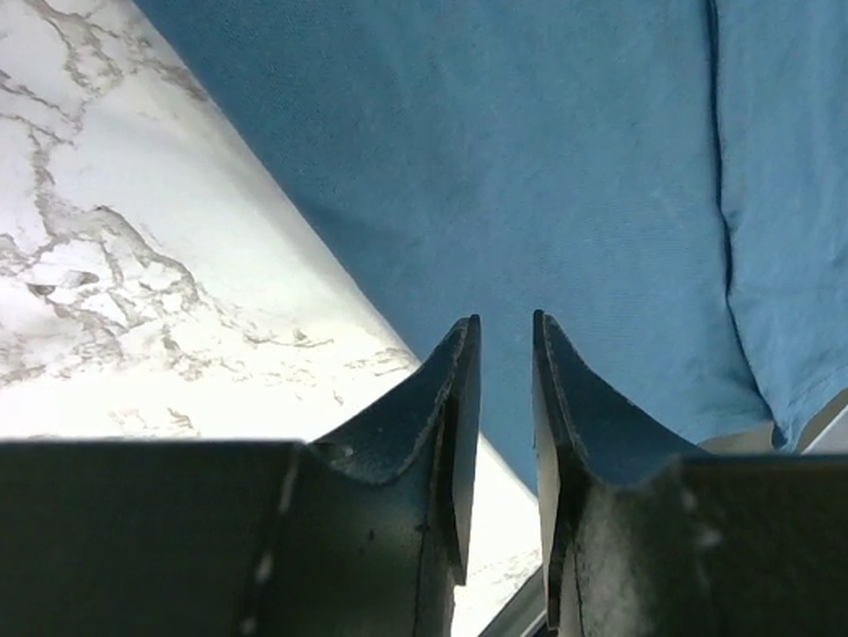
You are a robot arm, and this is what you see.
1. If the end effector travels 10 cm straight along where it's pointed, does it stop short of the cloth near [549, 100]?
no
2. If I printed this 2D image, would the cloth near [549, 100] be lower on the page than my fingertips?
no
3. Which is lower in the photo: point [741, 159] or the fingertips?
the fingertips
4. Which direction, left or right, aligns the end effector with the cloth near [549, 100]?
right
